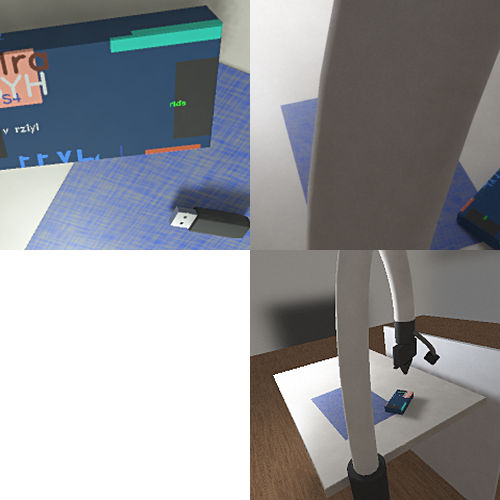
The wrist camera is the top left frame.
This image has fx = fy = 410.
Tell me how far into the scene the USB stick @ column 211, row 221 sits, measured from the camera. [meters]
I'd estimate 0.254 meters.
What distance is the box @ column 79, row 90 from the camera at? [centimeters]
17.1 centimeters, roughly.
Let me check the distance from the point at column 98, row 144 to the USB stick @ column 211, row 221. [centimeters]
Estimated: 9.9 centimeters.
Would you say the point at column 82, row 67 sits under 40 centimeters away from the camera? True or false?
True.
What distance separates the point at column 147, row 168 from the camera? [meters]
0.233 meters from the camera.
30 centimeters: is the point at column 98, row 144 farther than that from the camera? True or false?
False.
